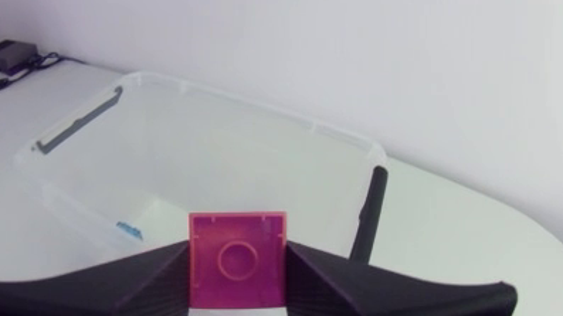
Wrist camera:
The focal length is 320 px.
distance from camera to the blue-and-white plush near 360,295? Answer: I can't spot any blue-and-white plush.
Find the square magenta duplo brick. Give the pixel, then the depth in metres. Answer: 237,261, 0.098 m
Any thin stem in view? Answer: nope
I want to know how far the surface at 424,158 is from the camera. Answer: around 0.544 m
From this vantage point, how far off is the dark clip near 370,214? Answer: around 0.207 m
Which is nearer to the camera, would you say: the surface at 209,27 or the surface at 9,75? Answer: the surface at 209,27
